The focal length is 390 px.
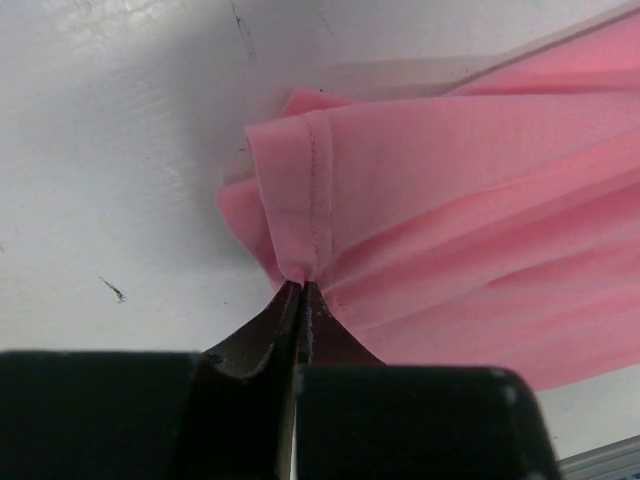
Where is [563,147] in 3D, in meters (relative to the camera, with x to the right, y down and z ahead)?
(0.084, -0.033, 0.133)

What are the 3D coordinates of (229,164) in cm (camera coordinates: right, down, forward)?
(-2.9, -2.6, 12.9)

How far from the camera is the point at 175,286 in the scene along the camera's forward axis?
0.155 metres

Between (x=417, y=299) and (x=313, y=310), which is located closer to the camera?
(x=313, y=310)

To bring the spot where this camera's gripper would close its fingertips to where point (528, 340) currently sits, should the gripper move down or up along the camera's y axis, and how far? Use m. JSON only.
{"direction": "down", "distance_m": 0.034}

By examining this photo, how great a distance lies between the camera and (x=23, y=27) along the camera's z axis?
9.9cm

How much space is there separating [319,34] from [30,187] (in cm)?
10.2

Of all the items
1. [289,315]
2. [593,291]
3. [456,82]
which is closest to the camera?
[289,315]

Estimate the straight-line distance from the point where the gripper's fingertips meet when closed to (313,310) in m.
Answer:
0.041

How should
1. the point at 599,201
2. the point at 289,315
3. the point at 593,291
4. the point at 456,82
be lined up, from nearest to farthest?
1. the point at 289,315
2. the point at 456,82
3. the point at 599,201
4. the point at 593,291

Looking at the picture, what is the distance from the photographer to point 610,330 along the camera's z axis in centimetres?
21.2

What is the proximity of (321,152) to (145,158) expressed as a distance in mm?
56

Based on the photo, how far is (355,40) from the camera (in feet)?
0.373

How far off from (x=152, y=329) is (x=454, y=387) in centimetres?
16.0

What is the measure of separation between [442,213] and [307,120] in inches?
2.35

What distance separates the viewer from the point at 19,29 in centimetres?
10.0

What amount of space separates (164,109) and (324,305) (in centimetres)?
7.5

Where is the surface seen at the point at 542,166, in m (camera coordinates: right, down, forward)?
(0.079, -0.027, 0.137)

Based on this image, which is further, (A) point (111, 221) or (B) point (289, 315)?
(A) point (111, 221)

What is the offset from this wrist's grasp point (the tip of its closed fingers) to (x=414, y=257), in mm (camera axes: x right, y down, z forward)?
(44, -12, 5)

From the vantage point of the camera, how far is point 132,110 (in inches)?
4.53

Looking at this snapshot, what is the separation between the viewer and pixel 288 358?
0.272 ft

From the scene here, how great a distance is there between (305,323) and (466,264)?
85 mm

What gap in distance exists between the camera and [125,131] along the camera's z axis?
0.118 m

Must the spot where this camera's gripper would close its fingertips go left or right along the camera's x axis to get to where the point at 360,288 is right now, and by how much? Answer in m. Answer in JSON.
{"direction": "right", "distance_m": 0.023}

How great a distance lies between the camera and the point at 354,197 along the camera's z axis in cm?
13.3

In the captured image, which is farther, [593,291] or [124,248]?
[593,291]
